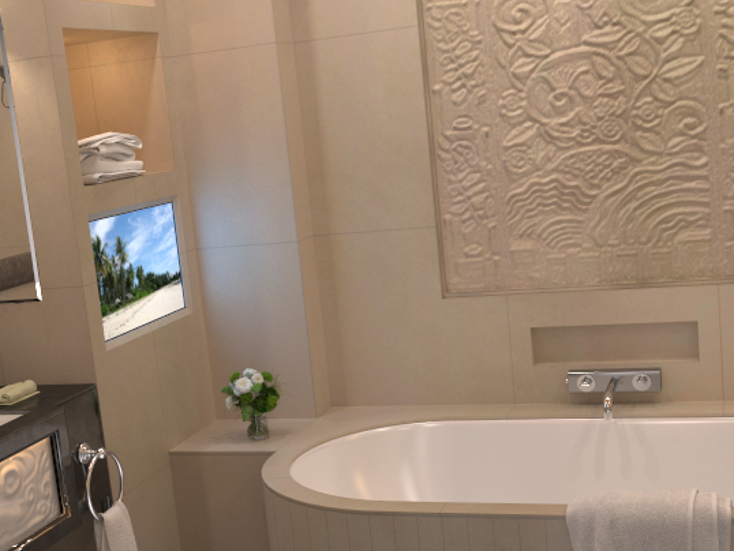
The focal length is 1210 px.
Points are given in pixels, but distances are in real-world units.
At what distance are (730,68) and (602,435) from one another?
1.15m

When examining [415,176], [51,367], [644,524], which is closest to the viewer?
[644,524]

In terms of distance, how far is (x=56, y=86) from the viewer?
130 inches

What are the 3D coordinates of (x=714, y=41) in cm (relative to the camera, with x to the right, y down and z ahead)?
(101, -68, 369)

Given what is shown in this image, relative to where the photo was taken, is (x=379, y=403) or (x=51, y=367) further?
(x=379, y=403)

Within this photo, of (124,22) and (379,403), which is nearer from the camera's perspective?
(124,22)

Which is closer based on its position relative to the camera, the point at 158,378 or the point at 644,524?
the point at 644,524

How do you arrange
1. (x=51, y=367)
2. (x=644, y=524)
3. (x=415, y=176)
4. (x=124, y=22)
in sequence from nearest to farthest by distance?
(x=644, y=524) < (x=51, y=367) < (x=124, y=22) < (x=415, y=176)

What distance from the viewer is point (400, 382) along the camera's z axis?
4.11m

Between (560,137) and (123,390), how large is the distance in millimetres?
1560

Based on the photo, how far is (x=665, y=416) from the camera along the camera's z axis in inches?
147

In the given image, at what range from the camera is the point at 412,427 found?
12.8 ft

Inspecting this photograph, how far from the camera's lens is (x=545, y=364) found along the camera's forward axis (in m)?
3.97

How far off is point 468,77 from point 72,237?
137 centimetres

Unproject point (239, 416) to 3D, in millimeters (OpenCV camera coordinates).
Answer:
(-408, 452, 3839)

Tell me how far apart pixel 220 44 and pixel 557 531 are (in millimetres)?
1943

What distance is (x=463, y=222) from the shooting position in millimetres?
3988

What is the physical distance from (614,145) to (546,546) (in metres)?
1.41

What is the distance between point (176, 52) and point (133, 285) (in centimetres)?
83

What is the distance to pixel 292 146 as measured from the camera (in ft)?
13.0

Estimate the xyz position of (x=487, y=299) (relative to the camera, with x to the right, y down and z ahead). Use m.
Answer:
(0.39, 0.08, 3.98)

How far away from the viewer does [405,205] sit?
4.00 metres

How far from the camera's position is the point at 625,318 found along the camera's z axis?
152 inches
